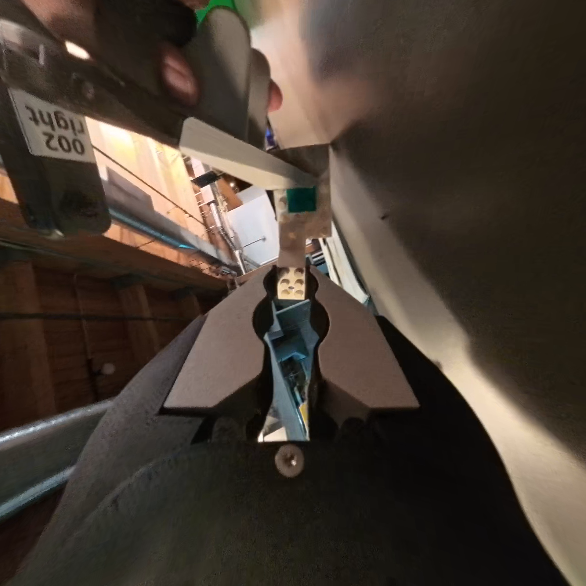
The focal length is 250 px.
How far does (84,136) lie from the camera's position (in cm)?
16.2

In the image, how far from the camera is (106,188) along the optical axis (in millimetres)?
2653

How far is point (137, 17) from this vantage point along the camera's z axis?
95mm

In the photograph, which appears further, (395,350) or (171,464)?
(395,350)

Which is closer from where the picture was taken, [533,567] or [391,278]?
[533,567]

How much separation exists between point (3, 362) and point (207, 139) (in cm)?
297.4

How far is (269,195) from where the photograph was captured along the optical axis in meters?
1.175

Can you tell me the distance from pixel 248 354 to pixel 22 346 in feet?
9.365

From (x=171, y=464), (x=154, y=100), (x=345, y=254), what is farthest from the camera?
(x=345, y=254)

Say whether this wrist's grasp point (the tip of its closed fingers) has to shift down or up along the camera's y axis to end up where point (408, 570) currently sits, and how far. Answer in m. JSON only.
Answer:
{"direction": "down", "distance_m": 0.058}

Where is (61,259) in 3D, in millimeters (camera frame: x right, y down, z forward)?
(-2407, -350, 2553)

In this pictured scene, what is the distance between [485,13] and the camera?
1.17 inches

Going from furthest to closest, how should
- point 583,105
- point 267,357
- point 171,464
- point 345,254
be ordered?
point 345,254
point 267,357
point 171,464
point 583,105

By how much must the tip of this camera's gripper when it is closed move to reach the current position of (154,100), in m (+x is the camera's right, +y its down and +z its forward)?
(-0.058, -0.066, -0.049)

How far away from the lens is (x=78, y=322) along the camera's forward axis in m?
2.687

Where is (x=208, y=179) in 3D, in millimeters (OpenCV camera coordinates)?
(-1115, -1503, 3260)

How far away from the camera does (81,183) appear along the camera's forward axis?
163 mm

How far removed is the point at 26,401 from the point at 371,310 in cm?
281.4

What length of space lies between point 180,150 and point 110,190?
341.7 centimetres

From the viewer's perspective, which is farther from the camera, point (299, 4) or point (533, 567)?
point (299, 4)

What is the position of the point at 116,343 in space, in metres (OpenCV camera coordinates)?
(-2.170, 0.621, 3.022)

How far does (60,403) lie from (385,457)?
3.231 meters

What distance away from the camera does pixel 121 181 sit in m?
2.967

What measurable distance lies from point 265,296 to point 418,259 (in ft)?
0.196

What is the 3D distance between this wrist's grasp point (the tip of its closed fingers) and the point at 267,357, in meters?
0.083

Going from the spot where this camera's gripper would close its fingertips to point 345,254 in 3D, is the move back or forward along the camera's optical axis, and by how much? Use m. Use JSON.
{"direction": "forward", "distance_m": 0.061}

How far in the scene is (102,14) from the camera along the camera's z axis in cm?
9.2
